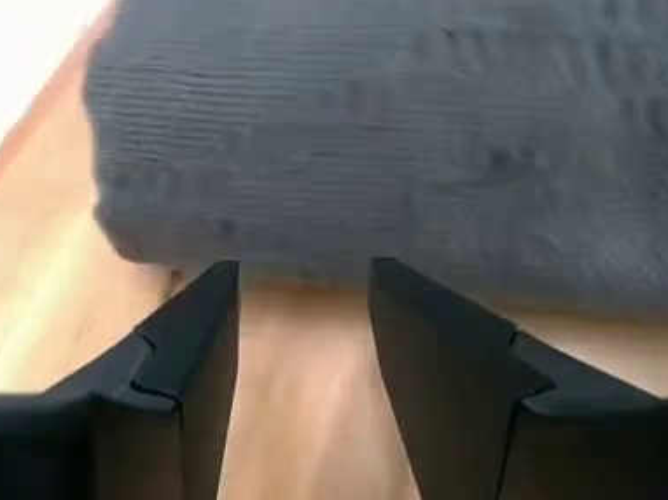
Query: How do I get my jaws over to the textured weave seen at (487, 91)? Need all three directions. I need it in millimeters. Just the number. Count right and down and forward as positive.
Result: [+36, -35, +20]
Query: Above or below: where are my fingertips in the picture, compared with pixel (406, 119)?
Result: below
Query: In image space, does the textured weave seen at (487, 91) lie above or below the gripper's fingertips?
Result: above
